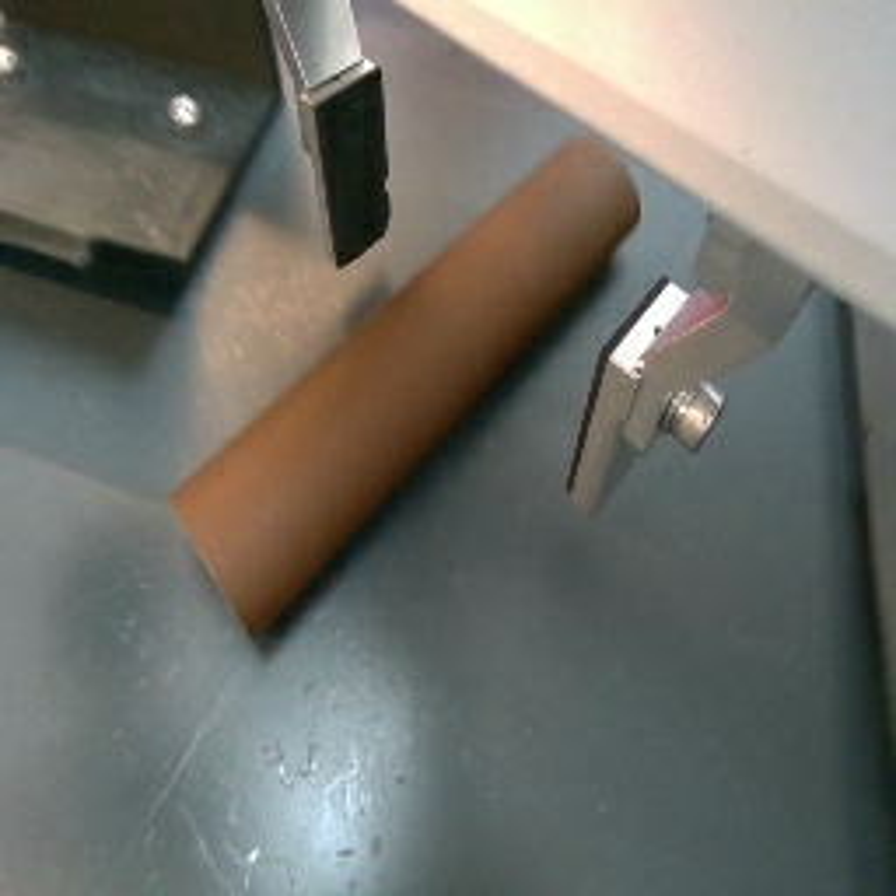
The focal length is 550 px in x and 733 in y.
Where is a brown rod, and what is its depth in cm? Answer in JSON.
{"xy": [278, 502], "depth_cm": 12.3}
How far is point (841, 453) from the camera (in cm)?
15.9
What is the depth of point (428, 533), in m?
0.145
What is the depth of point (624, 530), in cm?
14.7
